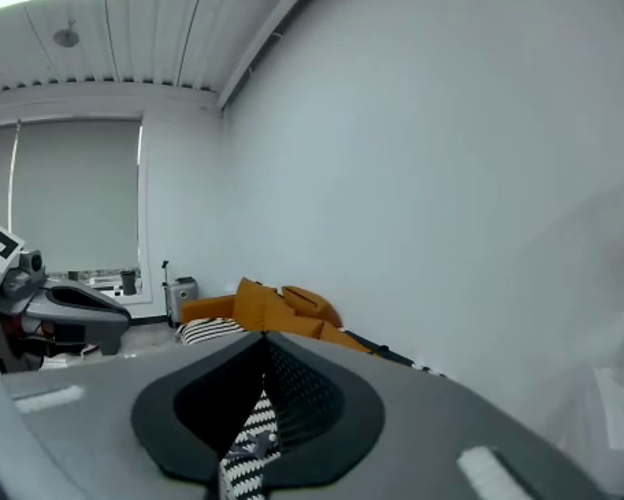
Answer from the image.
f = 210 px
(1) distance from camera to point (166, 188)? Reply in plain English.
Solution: That's 76.6 inches.
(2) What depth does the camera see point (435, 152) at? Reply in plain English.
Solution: Estimated at 25.8 inches.
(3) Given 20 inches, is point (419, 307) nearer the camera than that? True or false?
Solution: False.
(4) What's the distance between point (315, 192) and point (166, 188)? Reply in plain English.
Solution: I get 75.1 inches.
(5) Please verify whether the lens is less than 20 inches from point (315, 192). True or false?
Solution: False.
